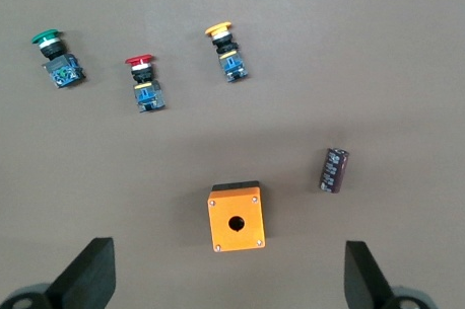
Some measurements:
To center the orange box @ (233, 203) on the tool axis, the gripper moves 2 cm left and 11 cm down.
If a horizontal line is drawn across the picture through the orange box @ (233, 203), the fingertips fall below it.
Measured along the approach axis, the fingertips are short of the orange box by 36 cm.
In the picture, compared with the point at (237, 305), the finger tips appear higher.
